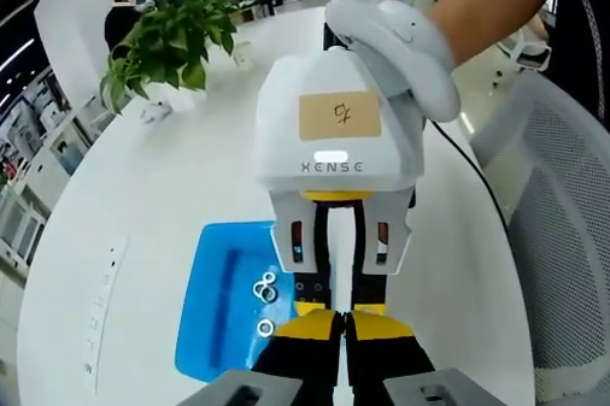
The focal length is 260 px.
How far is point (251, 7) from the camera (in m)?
1.26
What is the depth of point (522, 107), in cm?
27.7
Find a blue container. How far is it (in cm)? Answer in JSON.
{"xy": [220, 340], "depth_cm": 21.9}
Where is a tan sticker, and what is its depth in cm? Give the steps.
Position in the image: (329, 116)
Endpoints: (299, 117), (379, 113)
Size in pixels = √((379 − 299)² + (117 − 113)²) = 80 px
Physical size ≈ 2.5 cm
Depth = focal length × physical size / size in pixels = 260 × 2.5 / 80 = 8.1 cm
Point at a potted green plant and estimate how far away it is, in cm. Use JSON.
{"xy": [165, 45], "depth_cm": 36.0}
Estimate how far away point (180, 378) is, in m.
0.19
